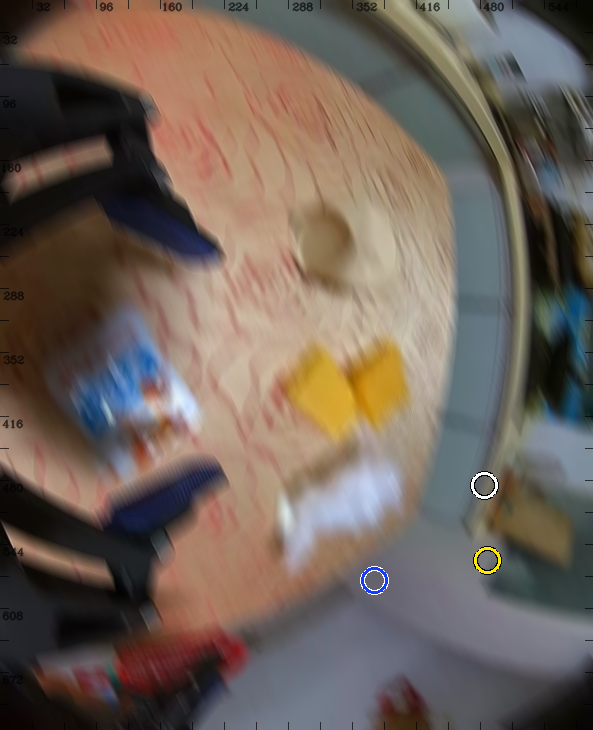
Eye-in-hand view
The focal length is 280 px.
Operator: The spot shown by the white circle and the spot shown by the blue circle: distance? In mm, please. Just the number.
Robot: 491
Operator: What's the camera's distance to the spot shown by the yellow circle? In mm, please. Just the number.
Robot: 547
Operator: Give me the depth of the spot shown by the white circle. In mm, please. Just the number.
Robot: 674
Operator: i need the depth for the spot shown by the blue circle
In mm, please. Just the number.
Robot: 727
